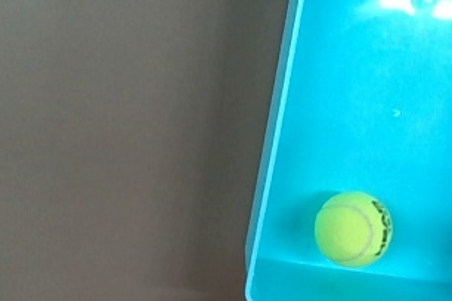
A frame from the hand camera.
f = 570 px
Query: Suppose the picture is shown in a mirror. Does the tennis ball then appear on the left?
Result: yes
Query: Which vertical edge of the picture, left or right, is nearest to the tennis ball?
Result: right
